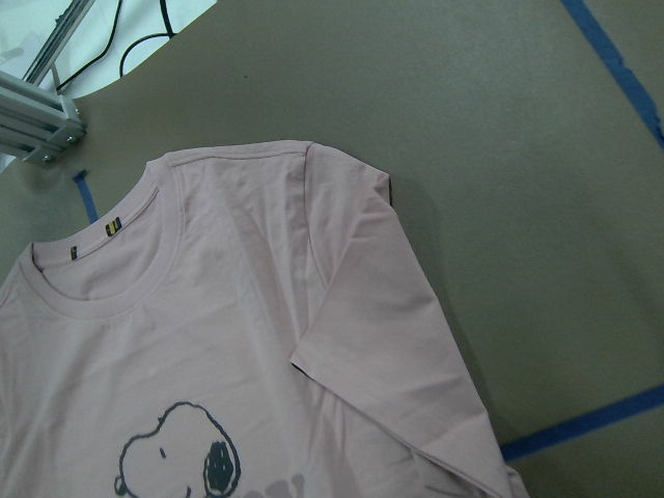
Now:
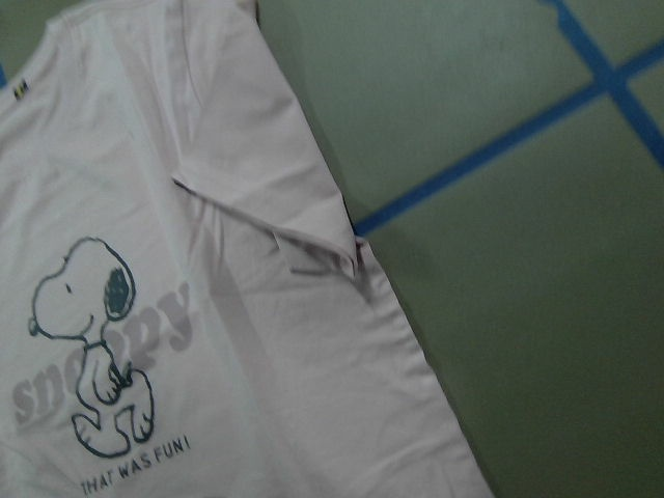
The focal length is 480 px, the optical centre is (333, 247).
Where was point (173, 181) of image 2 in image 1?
[291, 364]
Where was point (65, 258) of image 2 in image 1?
[160, 420]
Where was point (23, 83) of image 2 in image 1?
[117, 221]
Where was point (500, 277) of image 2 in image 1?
out of view
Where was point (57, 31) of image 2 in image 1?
[158, 173]
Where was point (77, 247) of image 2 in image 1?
[174, 410]
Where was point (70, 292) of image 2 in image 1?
[164, 457]
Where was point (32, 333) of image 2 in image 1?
[118, 492]
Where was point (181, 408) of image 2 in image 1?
out of view
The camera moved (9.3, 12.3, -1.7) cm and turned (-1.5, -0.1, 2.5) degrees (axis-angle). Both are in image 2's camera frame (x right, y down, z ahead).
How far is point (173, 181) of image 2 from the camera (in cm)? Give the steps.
Same point in image 1: (291, 364)
Lens distortion: small
With the camera's turn undone = (291, 364) rotated by (1.5, 0.1, -2.5) degrees = (297, 352)
Parallax in y = 352 − 181 = 171 px
Pixels from centre = 352 − 247 = 105 px
Depth = (focal length × move down − pixels from centre × move ahead) ÷ parallax = (480 × 12.3 − 105 × (-1.7)) ÷ 171 = (5904 − (-178.5)) ÷ 171 = 6082.5 ÷ 171 = 35.6 cm
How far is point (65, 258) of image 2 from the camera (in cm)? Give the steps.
Same point in image 1: (160, 420)
Lens distortion: small
With the camera's turn undone = (160, 420) rotated by (1.5, 0.1, -2.5) degrees = (170, 413)
Parallax in y = 413 − 258 = 155 px
Pixels from centre = 413 − 247 = 166 px
Depth = (focal length × move down − pixels from centre × move ahead) ÷ parallax = (480 × 12.3 − 166 × (-1.7)) ÷ 155 = (5904 − (-282.2)) ÷ 155 = 6186.2 ÷ 155 = 39.9 cm
